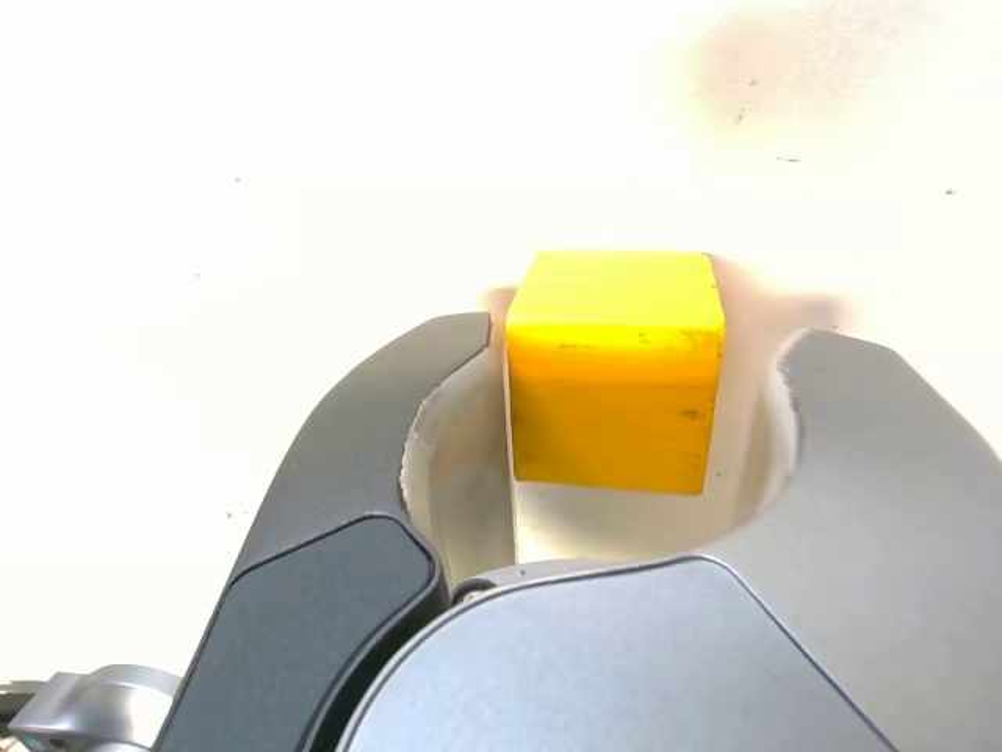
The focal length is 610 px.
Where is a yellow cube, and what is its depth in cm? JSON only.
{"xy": [614, 336], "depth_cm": 10.0}
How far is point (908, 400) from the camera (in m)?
0.078
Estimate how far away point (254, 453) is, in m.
0.196
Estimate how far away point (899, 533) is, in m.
0.061
